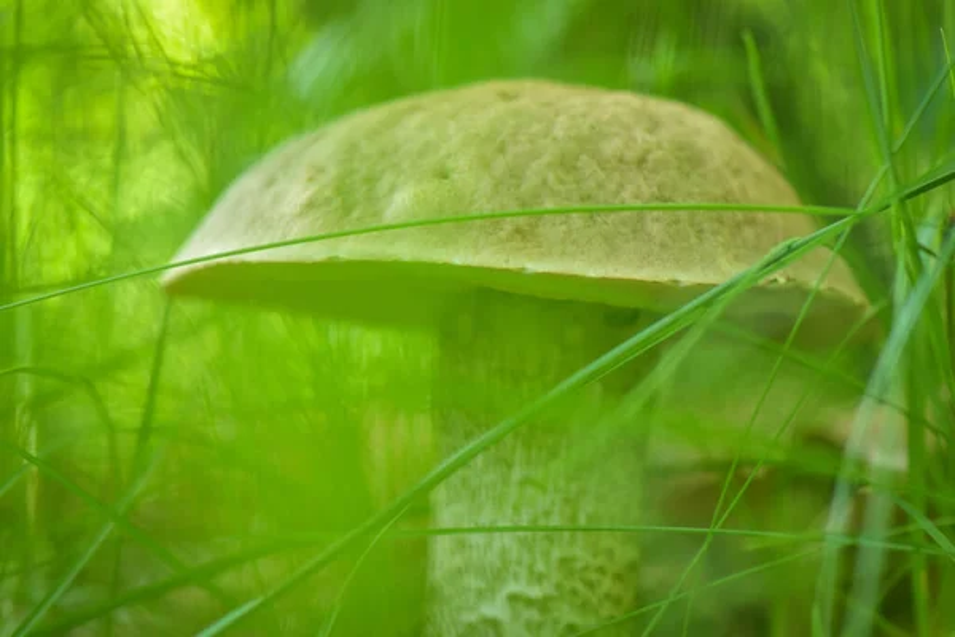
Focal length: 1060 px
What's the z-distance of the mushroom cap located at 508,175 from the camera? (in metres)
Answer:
The depth of the mushroom cap located at 508,175 is 0.131 m.
